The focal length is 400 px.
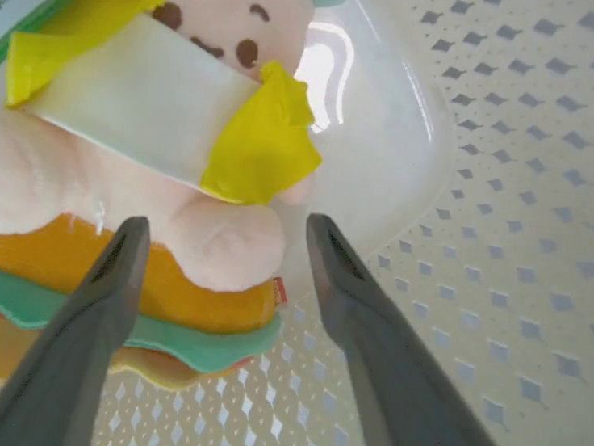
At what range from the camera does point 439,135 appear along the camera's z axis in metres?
0.18

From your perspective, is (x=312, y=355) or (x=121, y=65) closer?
(x=121, y=65)

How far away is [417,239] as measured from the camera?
19.1 cm

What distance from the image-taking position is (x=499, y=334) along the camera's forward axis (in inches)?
5.62

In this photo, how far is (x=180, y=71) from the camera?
107 millimetres

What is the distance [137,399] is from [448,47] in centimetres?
21.1

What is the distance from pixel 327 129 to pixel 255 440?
0.14 metres

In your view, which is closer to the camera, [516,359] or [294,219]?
[516,359]

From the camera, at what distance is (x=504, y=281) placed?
0.15m

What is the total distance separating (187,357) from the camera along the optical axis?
0.13 meters

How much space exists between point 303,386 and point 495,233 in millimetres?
98

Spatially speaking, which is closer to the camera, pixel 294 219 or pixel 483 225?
pixel 483 225

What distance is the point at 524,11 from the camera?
0.384 feet

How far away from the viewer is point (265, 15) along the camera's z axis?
124 mm

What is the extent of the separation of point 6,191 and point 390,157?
16.0cm

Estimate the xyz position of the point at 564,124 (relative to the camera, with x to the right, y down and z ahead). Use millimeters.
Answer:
(79, -30, 126)

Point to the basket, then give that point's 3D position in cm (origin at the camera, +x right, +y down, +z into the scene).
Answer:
(532, 125), at (7.6, -3.2, 13.8)

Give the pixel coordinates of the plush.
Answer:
(143, 166)

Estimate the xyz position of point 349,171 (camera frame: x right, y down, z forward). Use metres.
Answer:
(0.025, -0.025, 0.200)
